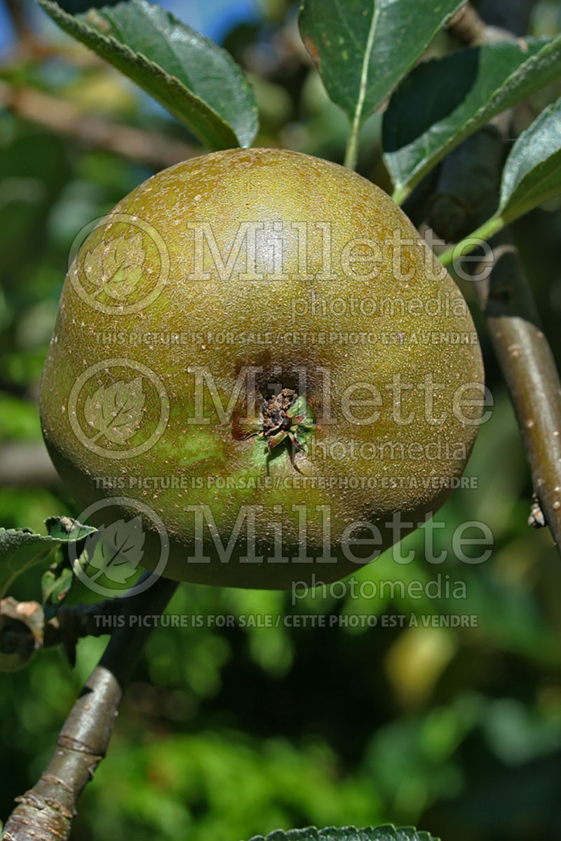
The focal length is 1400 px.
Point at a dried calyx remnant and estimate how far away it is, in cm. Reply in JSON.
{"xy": [284, 421], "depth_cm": 23.6}
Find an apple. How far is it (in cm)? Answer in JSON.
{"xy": [259, 371], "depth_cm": 23.6}
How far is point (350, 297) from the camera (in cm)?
23.2
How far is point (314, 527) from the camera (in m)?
0.237
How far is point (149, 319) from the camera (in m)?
0.230
